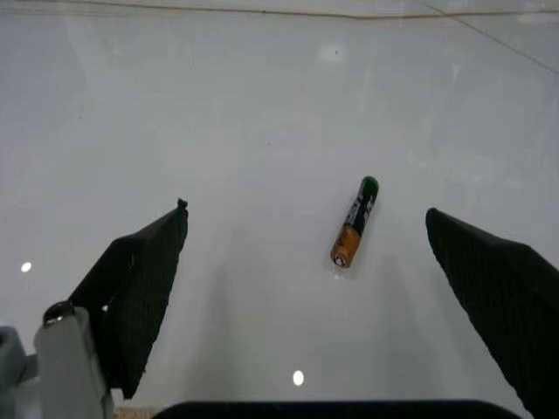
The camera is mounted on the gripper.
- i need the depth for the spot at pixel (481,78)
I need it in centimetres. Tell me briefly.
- I'd estimate 21.3 cm.
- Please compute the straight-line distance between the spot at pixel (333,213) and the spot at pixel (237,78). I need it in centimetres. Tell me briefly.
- Just about 13.1 cm.
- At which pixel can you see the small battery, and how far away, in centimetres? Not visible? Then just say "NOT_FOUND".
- (354,221), 13.8 cm
